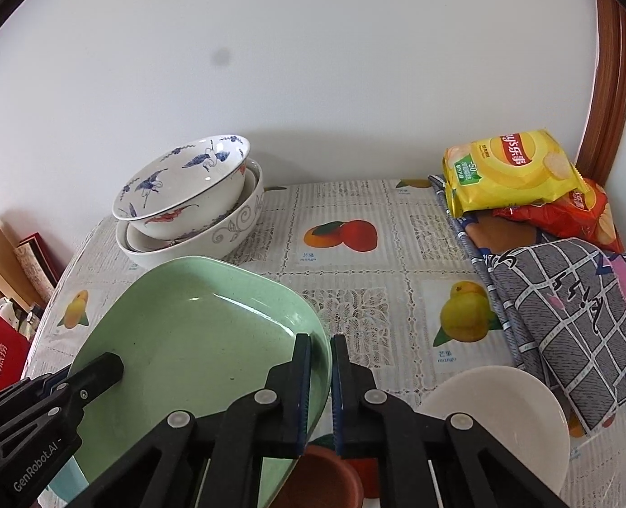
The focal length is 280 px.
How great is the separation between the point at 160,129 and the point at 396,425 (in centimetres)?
45.9

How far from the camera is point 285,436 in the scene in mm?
65

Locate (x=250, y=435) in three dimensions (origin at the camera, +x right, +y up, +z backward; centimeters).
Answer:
(-1.7, -4.7, -6.0)

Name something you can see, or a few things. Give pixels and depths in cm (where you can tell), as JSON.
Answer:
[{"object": "folded checked cloth", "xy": [586, 317]}, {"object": "plate", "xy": [197, 349], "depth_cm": 15.1}, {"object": "brown dish", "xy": [319, 493], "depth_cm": 12.9}, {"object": "white bowl", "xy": [500, 421], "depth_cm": 13.4}]

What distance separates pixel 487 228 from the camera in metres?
0.286

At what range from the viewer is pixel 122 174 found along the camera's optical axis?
1.314ft

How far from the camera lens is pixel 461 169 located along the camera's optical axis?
28.3 centimetres

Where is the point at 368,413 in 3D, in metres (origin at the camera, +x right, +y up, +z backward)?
(0.016, -0.046, -0.070)

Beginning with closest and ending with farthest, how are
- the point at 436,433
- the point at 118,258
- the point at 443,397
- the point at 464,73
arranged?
the point at 436,433, the point at 443,397, the point at 464,73, the point at 118,258

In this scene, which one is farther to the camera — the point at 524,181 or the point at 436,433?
the point at 524,181

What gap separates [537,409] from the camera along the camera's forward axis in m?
0.116

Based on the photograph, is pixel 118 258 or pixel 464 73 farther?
pixel 118 258

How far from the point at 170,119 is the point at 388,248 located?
359mm

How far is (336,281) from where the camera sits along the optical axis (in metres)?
0.273

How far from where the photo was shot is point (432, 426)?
0.064 metres

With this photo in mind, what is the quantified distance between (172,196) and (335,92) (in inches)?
10.39

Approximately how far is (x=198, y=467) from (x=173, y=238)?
0.244 meters

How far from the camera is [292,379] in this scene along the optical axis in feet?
0.292
